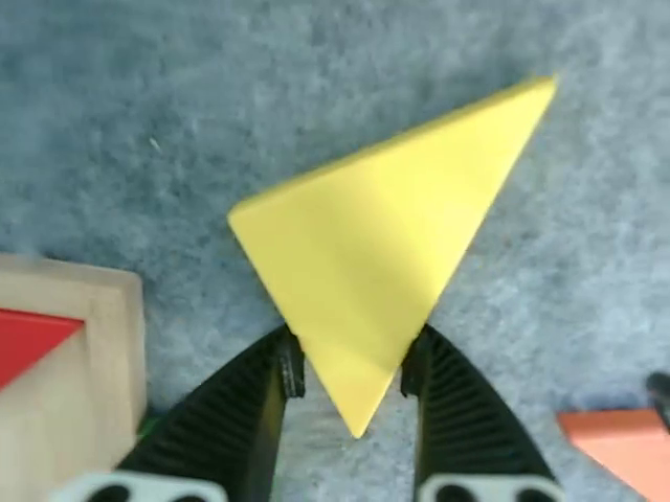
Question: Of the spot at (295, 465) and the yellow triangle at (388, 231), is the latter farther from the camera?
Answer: no

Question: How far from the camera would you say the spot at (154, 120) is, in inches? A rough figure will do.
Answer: about 4in

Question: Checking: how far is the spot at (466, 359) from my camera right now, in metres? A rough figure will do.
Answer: about 0.10m

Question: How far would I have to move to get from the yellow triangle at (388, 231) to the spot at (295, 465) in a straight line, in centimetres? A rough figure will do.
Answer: about 8cm

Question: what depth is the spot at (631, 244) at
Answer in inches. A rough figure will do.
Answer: about 4in

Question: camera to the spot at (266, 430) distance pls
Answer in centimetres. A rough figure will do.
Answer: about 9cm

